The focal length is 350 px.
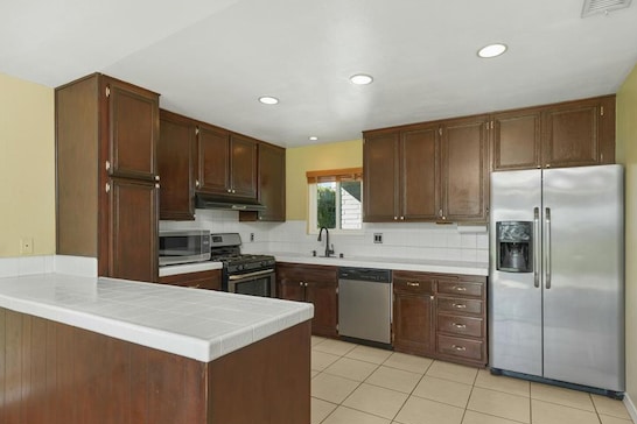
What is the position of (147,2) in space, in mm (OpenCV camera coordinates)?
(-799, -982, 1707)

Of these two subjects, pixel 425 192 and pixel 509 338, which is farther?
pixel 425 192

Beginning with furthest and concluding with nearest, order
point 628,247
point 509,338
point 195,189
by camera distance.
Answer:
1. point 195,189
2. point 509,338
3. point 628,247

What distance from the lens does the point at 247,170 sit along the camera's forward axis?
4.25m

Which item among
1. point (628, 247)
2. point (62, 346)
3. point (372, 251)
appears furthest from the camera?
point (372, 251)

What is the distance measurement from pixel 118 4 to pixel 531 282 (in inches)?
129

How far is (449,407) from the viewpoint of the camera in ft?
7.93

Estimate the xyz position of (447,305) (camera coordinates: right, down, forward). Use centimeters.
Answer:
(122, 89, 321)

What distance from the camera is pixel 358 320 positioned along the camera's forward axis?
368 cm

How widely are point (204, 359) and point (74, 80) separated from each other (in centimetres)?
256

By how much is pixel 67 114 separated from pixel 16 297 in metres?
1.55

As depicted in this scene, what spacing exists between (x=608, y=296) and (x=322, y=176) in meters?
3.17

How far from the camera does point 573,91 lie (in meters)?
2.70

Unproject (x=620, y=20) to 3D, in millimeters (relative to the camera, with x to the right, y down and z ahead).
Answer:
(1558, -989, 1745)

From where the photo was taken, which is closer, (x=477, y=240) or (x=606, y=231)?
(x=606, y=231)

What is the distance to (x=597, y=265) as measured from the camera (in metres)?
2.52

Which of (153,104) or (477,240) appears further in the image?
(477,240)

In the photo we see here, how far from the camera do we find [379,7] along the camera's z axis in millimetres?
1690

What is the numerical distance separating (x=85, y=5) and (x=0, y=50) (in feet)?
3.04

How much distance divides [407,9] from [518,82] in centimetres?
135

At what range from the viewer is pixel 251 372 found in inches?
47.6

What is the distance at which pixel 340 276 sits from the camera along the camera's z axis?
380cm

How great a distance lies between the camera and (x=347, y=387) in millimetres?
2766
